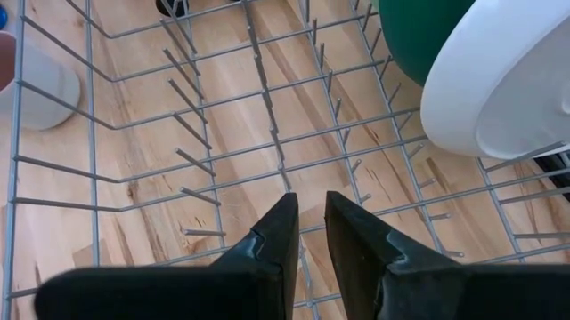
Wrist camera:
To center the gripper on the white plate near (x=495, y=98), go left or right?
=> right
Still short of the white plate near (x=495, y=98) after the jaws advance 4 inches straight ahead? (yes/no)
=> no
